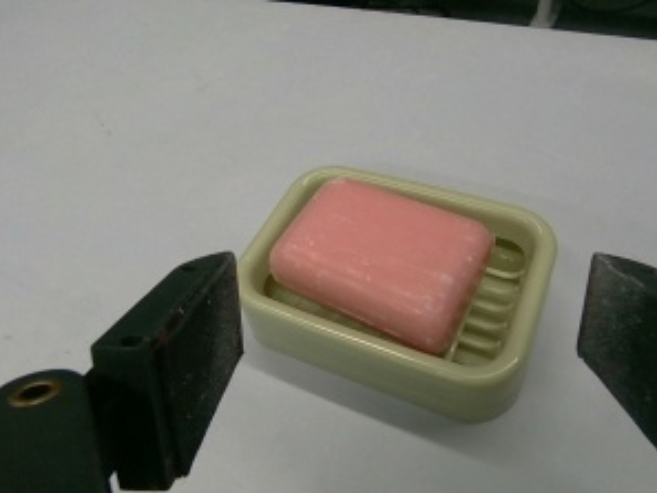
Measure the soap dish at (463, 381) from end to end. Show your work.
Actual size ≈ 12.0 cm
Endpoints: (248, 247), (534, 326)
Apparent size = √((534 - 248)² + (326 - 247)²) = 297 px
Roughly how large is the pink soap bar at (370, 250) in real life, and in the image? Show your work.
Actual size ≈ 7.4 cm
Endpoints: (298, 218), (470, 295)
Apparent size = √((470 - 298)² + (295 - 218)²) = 188 px
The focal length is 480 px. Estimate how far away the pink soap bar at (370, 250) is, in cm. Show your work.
Distance from the camera = focal length × actual size / apparent size = 480 × 7.4 / 188 = 18.9 cm
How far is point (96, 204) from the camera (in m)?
0.284
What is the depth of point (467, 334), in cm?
19.2
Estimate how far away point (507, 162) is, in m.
0.262
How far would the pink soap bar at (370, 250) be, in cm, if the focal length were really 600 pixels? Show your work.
Distance from the camera = focal length × actual size / apparent size = 600 × 7.4 / 188 = 23.6 cm
